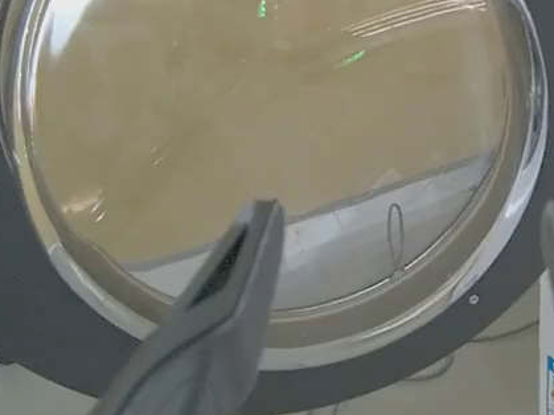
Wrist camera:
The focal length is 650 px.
Could you estimate how far the spot at pixel (195, 206) is from the camera? Round it.
Answer: 0.38 metres.
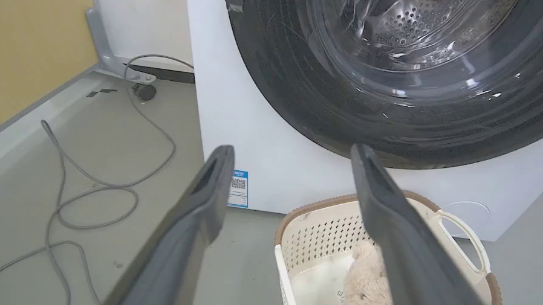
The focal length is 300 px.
Could you estimate how far the washing machine door near (289, 78) is from the camera? Round it.
Answer: 0.40 metres.
